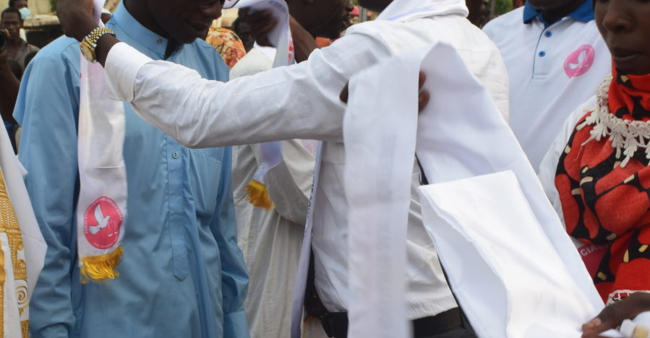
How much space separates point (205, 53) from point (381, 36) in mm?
1076

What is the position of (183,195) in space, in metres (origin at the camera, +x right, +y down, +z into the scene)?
(-0.46, 0.09, 2.74)

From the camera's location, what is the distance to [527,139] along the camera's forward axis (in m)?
3.90

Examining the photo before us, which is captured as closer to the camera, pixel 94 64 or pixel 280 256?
pixel 94 64

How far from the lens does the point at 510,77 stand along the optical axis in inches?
163

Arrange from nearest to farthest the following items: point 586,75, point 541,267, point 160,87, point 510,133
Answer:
point 541,267
point 510,133
point 160,87
point 586,75

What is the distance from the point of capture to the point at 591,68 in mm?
3716

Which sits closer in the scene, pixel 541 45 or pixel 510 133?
pixel 510 133

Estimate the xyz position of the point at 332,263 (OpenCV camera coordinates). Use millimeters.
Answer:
(19, 267, 2429)

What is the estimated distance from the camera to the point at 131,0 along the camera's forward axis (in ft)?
9.43

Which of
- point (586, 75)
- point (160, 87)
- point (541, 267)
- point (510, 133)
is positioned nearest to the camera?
point (541, 267)

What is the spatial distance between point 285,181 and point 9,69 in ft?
4.80

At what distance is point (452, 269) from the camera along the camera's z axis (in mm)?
1383

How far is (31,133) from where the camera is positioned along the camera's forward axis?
8.44 ft

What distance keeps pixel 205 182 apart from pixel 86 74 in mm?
554

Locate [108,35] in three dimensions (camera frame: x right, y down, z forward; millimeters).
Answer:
(-619, -382, 2382)

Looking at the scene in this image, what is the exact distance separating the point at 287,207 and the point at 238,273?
2.22 ft

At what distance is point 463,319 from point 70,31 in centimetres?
141

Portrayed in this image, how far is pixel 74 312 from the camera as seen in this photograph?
2.60m

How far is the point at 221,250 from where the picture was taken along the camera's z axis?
9.84 feet

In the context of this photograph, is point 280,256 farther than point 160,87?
Yes

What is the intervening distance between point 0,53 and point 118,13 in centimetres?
65

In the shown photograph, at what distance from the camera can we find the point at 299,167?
11.4 ft
